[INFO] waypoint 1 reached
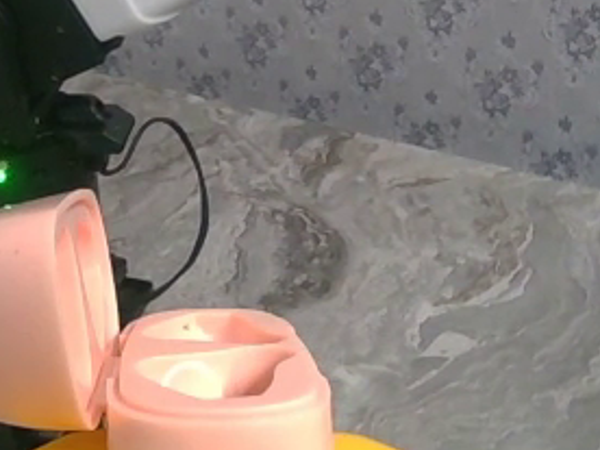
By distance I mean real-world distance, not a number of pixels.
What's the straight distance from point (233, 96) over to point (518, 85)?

Approx. 28.5 cm.

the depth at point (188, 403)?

Approx. 7.1 cm.

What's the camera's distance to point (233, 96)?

Approx. 88.5 cm.

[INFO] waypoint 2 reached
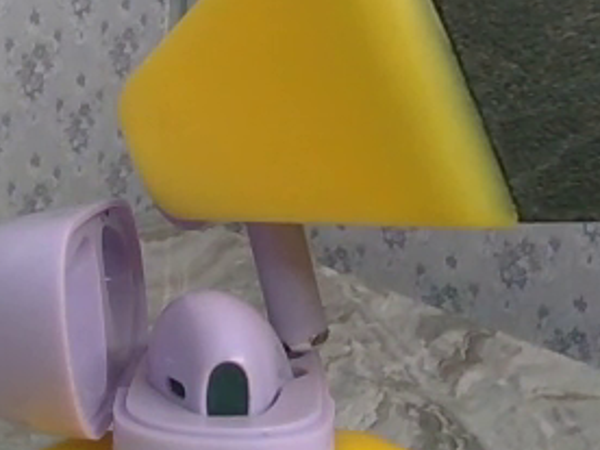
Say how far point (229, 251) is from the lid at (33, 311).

Approx. 74.3 cm.

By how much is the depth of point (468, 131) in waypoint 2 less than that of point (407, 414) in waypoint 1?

42.1 cm.

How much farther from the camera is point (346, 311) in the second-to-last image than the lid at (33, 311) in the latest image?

47.9 cm.

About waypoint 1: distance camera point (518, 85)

Approx. 76.5 cm.

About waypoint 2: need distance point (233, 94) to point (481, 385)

Approx. 61.9 cm.

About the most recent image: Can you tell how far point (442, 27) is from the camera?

Approx. 6.8 cm.

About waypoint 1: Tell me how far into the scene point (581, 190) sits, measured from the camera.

Approx. 69.6 cm.

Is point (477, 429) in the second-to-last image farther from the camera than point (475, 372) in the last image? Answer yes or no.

No.

